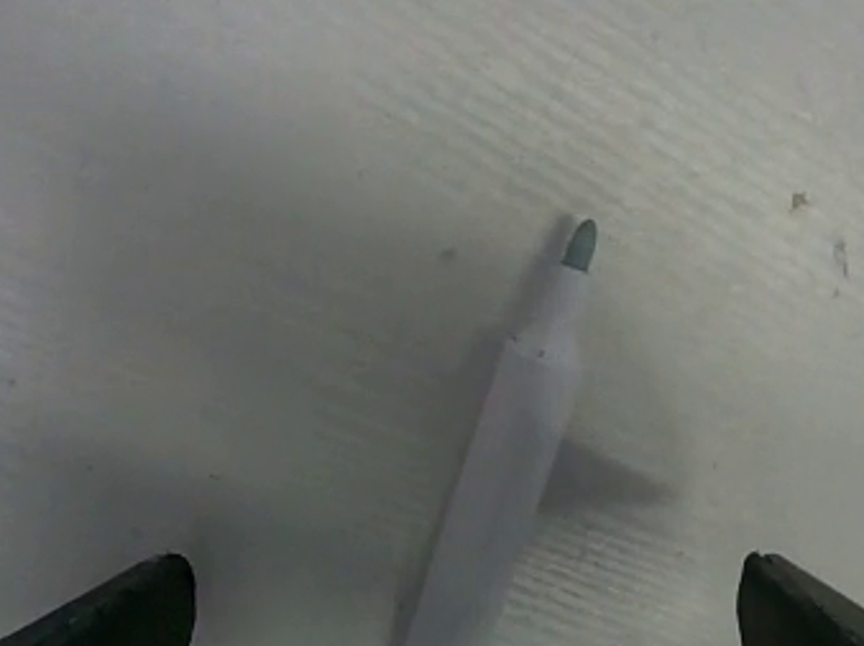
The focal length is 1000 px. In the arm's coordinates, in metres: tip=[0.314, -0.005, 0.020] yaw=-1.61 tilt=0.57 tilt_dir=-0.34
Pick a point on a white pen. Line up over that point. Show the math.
White pen: at (492, 511)
Spot straight below the gripper: (467, 541)
Gap right in the image ≈ 0.004 m
Gap up in the image ≈ 0.004 m
Image right, in the arm's axes = (cos(yaw), sin(yaw)) = (cos(-1.61), sin(-1.61)) = (-0.039, -0.999)
Image up, in the arm's axes = (-sin(yaw), cos(yaw)) = (0.999, -0.039)
Move = gap right × image right + gap up × image up = 0.004 × (-0.039, -0.999) + 0.004 × (0.999, -0.039) = (0.004, -0.004) m
Target = tip + move = (0.314, -0.005) + (0.004, -0.004) = (0.318, -0.009) m
Length of the move = √(0.004² + (-0.004)²) = 0.006 m
Lined up before moving (within 0.02 m)? 0.006 < 0.02, so yes
